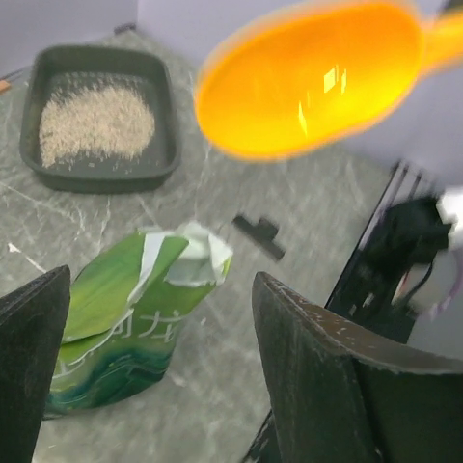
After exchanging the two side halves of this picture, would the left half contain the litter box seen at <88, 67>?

no

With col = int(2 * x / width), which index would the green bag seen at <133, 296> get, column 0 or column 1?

column 0

